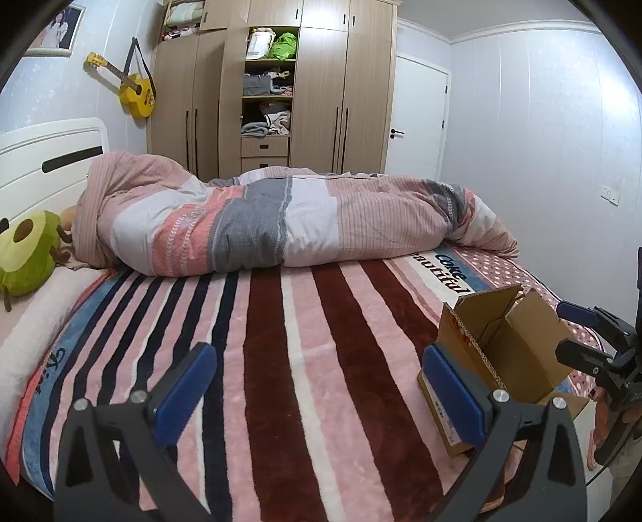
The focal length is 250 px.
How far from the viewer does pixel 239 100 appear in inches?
60.36

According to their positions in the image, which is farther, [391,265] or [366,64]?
[366,64]

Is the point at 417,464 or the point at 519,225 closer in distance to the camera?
the point at 417,464

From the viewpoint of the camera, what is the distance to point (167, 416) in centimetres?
5.9

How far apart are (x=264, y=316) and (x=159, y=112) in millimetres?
2132

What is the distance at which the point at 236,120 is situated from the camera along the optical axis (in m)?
1.59

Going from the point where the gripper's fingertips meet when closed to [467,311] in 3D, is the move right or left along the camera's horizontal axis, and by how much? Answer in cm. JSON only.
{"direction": "right", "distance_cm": 18.7}

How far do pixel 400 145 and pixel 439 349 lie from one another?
114.99 inches

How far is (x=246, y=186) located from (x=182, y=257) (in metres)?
0.48

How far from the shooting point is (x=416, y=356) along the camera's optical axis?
14.98 inches

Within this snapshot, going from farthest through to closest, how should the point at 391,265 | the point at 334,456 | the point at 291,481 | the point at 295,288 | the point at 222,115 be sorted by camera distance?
the point at 222,115 → the point at 391,265 → the point at 295,288 → the point at 334,456 → the point at 291,481

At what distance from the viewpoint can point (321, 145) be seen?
6.192 ft

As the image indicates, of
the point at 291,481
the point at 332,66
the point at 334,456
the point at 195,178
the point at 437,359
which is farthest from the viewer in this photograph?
the point at 332,66

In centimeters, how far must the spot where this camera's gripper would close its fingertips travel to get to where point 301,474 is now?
23.1

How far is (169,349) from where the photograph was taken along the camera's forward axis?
366 mm

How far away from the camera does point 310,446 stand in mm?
258

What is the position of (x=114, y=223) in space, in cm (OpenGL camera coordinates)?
(-54.0, 12.7, -46.8)

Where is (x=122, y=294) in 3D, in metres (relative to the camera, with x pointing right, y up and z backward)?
(-0.507, -0.059, -0.477)

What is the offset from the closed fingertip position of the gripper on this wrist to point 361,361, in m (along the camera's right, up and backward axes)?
(0.067, -0.110, -0.247)

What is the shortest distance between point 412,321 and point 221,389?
370 mm

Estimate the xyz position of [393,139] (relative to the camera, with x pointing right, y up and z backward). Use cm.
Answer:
(82.9, 149.3, -240.9)

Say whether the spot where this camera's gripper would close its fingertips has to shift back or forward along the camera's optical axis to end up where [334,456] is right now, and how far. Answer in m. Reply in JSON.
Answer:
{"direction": "forward", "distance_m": 0.116}

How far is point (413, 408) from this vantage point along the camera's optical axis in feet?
1.00

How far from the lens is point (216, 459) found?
224mm

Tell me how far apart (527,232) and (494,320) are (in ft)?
6.47

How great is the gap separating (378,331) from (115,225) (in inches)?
27.00

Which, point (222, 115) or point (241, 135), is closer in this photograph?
point (222, 115)
